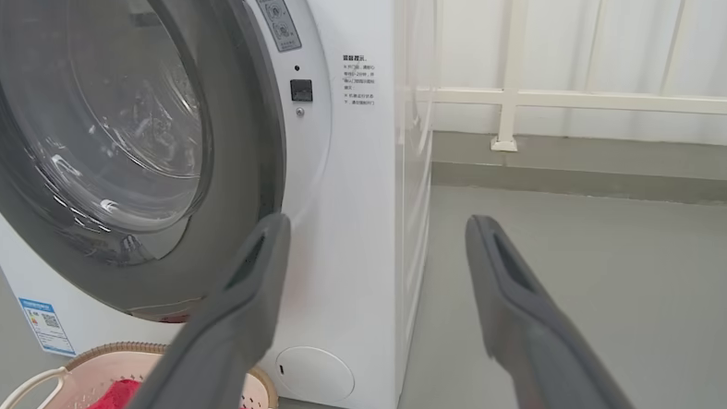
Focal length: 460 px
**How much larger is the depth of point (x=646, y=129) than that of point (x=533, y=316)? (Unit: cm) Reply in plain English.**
Roughly 127 centimetres.

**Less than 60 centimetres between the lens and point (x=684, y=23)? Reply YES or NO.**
NO.

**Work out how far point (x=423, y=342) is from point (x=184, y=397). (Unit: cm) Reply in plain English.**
About 75 centimetres.

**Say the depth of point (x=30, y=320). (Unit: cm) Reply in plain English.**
Depth: 72 centimetres.

